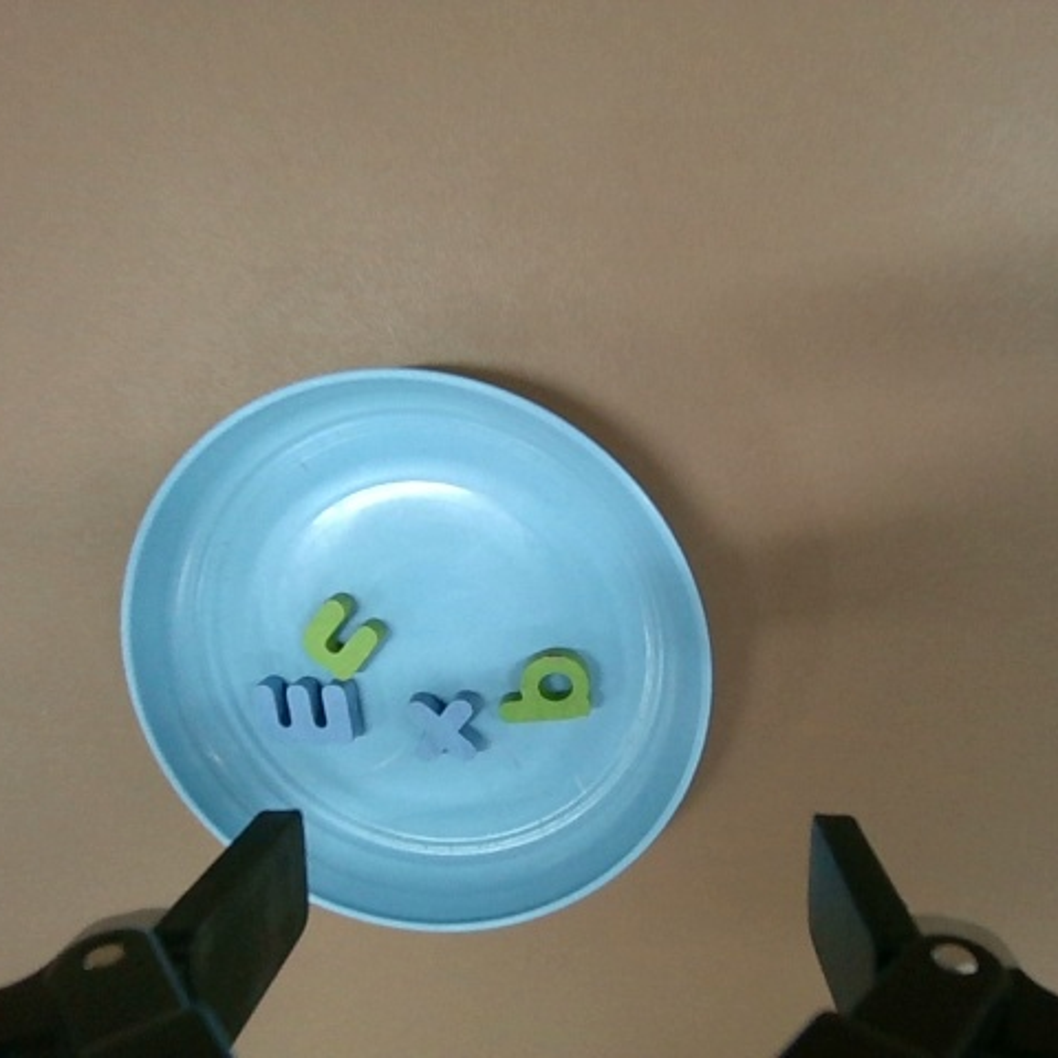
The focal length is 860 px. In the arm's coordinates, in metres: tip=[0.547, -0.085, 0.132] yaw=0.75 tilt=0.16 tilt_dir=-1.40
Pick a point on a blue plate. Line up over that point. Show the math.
Blue plate: at (627, 574)
Spot straight below the gripper: (614, 635)
Offset right in the image ≈ 0.005 m
Offset up in the image ≈ 0.023 m
Image right, in the arm's axes = (cos(yaw), sin(yaw)) = (cos(0.75), sin(0.75)) = (0.732, 0.682)
Image up, in the arm's axes = (-sin(yaw), cos(yaw)) = (-0.682, 0.732)
Move = offset right · image right + offset up · image up = 0.005 · (0.732, 0.682) + 0.023 · (-0.682, 0.732) = (-0.012, 0.020) m
Goal = tip + move = (0.547, -0.085) + (-0.012, 0.020) = (0.535, -0.065) m
Length of the move = √((-0.012)² + 0.020²) = 0.023 m
Already lined up (within 0.02 m)? 0.023 ≥ 0.02, so no
